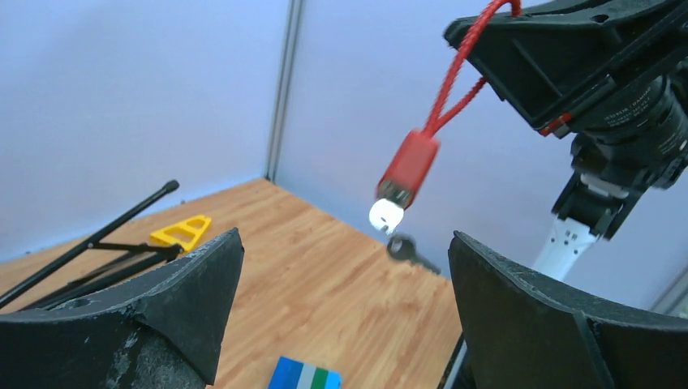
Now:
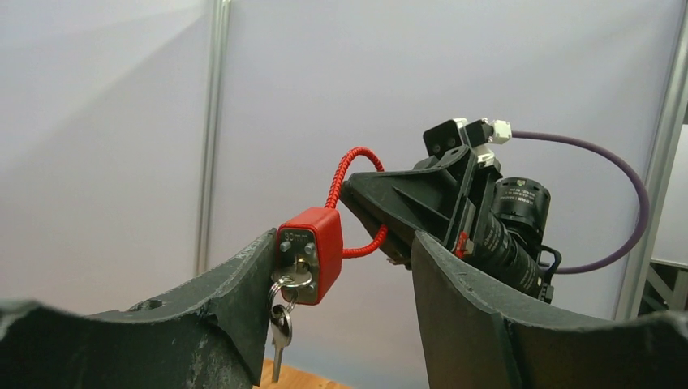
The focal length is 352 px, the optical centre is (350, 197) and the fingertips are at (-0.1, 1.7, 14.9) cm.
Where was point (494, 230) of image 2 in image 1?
[649, 93]
